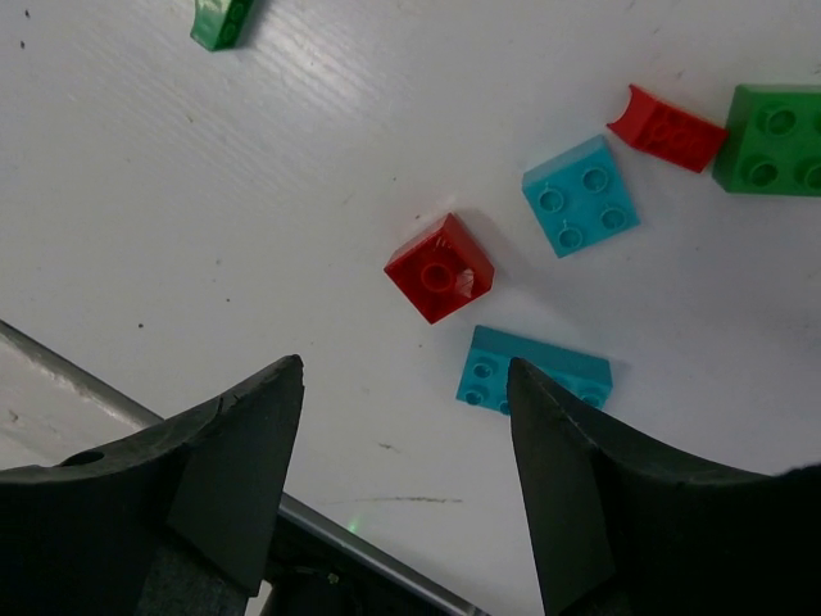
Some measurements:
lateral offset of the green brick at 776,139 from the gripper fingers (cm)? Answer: 11.4 cm right
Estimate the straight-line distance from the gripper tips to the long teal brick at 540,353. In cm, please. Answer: ~9.8 cm
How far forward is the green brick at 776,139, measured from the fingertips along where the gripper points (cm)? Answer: ~5.7 cm
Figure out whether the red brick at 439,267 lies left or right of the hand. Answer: Right
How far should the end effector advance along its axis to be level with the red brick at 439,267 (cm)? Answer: ~6.1 cm
